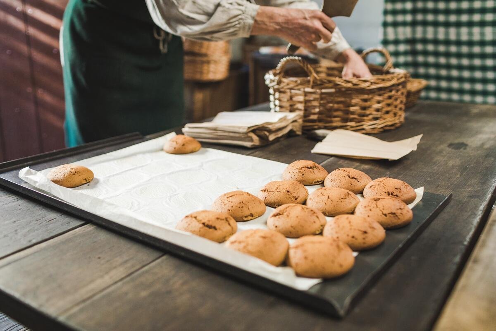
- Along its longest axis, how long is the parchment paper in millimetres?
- The maximum extent of the parchment paper is roughly 615 mm.
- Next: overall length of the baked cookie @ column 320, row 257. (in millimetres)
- The estimate for the length of the baked cookie @ column 320, row 257 is 80 mm.
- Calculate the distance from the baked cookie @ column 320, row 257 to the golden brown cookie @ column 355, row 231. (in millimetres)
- The straight-line distance between the baked cookie @ column 320, row 257 and the golden brown cookie @ column 355, row 231 is 75 mm.
